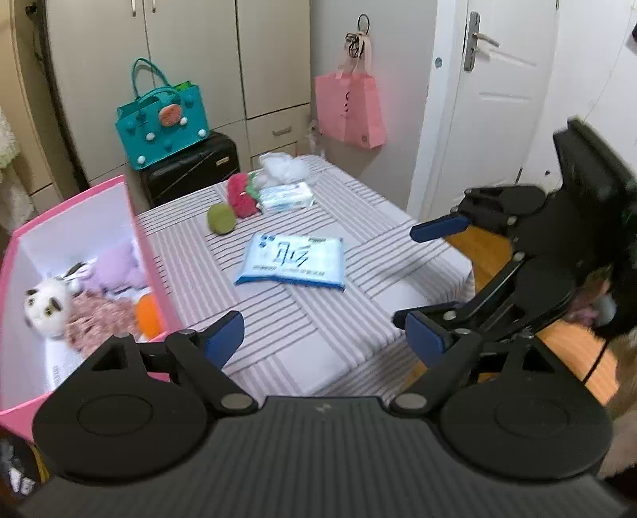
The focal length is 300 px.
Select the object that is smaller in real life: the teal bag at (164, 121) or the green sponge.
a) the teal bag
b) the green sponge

b

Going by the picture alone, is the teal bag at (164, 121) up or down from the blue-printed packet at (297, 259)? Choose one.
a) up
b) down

a

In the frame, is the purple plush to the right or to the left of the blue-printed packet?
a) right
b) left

b

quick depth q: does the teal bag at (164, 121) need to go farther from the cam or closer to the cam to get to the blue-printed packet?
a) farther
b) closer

b

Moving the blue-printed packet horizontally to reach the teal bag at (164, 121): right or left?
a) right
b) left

b

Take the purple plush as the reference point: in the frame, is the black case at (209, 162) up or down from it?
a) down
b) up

b

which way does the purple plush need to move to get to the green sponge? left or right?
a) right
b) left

a

